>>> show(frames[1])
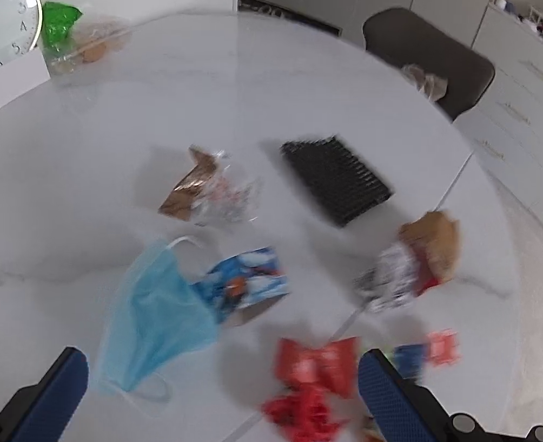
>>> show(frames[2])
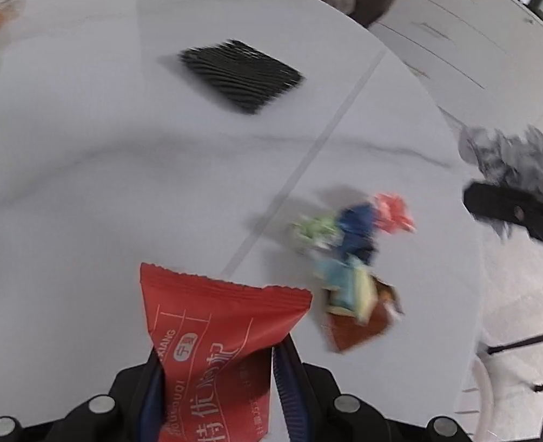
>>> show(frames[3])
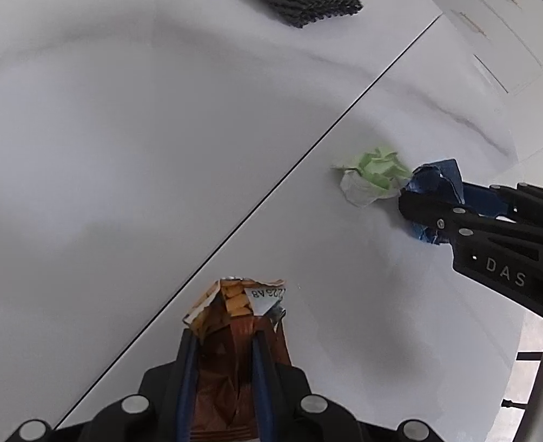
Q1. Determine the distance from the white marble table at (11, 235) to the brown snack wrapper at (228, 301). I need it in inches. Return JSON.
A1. {"value_in": 4}

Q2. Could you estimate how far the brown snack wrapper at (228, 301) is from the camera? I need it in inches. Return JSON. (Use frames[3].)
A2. {"value_in": 4}

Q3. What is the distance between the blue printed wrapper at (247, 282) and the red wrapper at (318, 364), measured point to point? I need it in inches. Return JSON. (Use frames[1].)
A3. {"value_in": 4}

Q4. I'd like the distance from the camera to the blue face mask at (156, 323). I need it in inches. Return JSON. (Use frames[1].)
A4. {"value_in": 9}

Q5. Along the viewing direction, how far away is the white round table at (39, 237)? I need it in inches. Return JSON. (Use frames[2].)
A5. {"value_in": 9}

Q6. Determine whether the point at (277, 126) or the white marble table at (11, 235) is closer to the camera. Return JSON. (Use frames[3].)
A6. {"value": "white marble table at (11, 235)"}

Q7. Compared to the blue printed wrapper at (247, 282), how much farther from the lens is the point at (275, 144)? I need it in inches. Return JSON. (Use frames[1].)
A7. {"value_in": 7}

